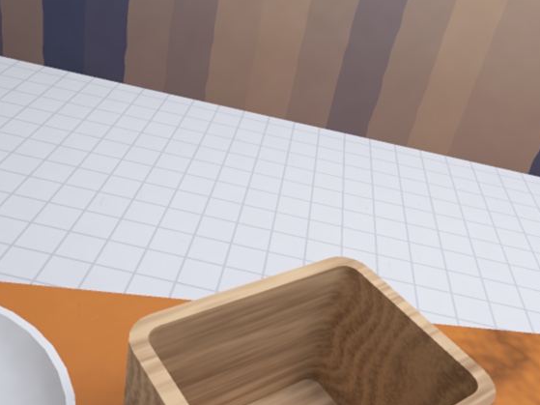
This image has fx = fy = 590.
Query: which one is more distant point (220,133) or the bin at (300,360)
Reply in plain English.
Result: Point (220,133) is the more distant one.
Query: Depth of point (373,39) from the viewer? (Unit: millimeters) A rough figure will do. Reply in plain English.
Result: Maybe 643 mm.
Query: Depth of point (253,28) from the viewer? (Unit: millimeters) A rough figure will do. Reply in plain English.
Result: Approximately 653 mm.
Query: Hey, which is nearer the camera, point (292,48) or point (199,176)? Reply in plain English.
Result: Point (199,176), by the look of it.
